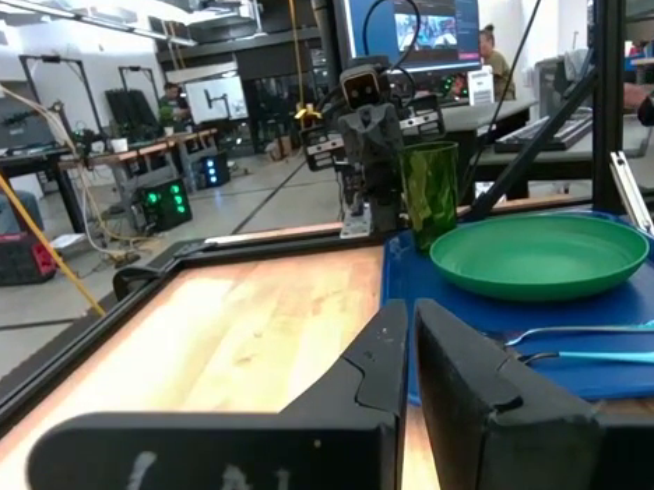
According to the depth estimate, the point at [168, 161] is 488.9 centimetres from the camera.
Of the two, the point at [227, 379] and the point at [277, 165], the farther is the point at [277, 165].
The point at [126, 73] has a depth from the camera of 551.2 centimetres.
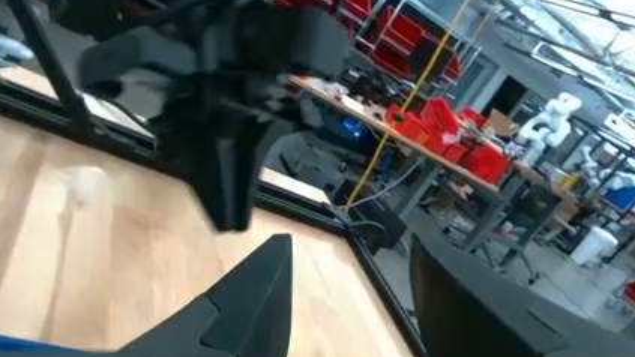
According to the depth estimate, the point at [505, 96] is 549.1 centimetres from the camera.
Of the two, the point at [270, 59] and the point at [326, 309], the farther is the point at [326, 309].
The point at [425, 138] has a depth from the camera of 316.4 centimetres.
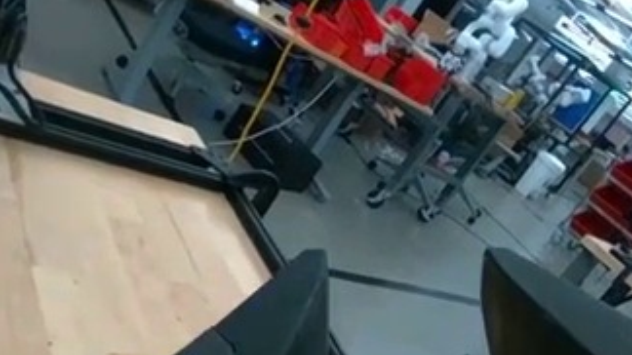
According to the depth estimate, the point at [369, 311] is 284.6 centimetres from the camera.
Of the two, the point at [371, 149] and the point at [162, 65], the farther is the point at [371, 149].
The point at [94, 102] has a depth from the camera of 88.8 centimetres.
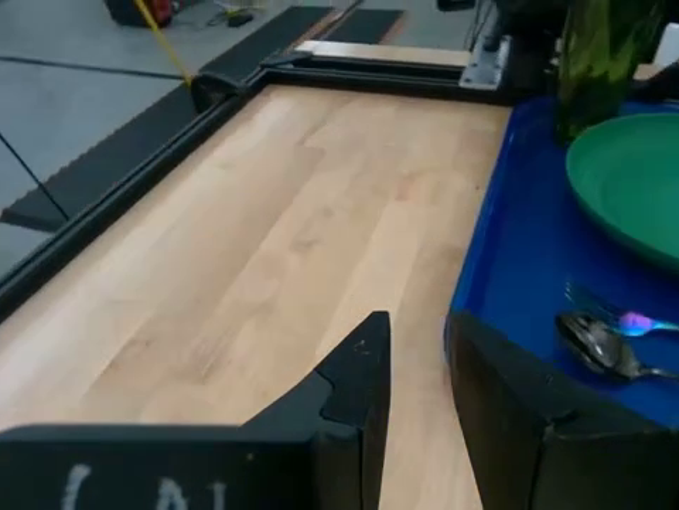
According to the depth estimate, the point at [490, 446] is 7.5 centimetres from the camera.
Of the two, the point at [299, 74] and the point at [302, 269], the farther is the point at [299, 74].
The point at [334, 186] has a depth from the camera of 48.3 centimetres.
